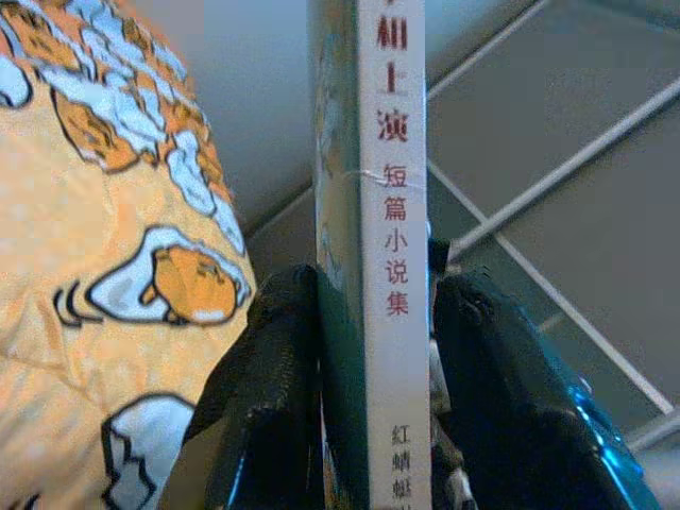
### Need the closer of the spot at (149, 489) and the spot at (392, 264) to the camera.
The spot at (392, 264) is the nearer one.

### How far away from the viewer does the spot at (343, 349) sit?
Around 2.8 inches.

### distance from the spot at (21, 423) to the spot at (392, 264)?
approx 13.3 inches

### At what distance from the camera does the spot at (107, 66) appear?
Its depth is about 28.4 inches.

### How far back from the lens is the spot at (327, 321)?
It's 3.1 inches away.

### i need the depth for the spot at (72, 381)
It's about 12.8 inches away.

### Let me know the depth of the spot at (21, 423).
Approximately 11.4 inches.

